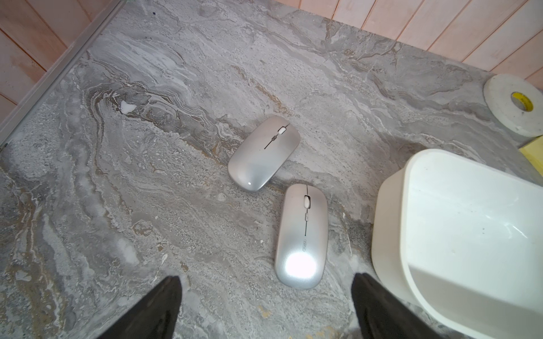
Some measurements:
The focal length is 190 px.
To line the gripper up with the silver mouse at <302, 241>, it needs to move 4 cm right.
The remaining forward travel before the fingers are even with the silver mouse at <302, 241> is 9 cm.
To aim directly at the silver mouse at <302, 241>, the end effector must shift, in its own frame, down.
